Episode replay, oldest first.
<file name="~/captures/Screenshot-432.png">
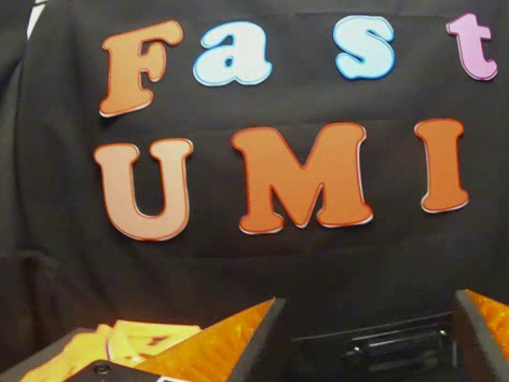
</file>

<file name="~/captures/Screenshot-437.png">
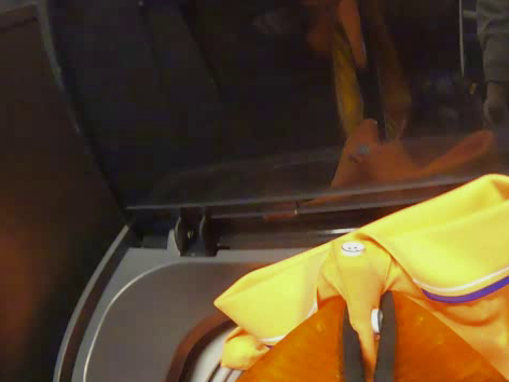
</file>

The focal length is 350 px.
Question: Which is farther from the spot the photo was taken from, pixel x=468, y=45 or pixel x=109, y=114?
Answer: pixel x=109, y=114

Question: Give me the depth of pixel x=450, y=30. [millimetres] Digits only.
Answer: 174

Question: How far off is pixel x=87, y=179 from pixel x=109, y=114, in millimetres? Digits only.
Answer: 72

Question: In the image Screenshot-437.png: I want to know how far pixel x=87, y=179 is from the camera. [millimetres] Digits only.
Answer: 305

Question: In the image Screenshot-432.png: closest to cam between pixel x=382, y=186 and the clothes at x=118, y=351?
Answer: clothes at x=118, y=351

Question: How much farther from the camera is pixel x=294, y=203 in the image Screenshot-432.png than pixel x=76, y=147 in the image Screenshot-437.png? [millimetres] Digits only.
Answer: 663

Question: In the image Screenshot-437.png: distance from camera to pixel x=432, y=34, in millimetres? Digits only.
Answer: 180

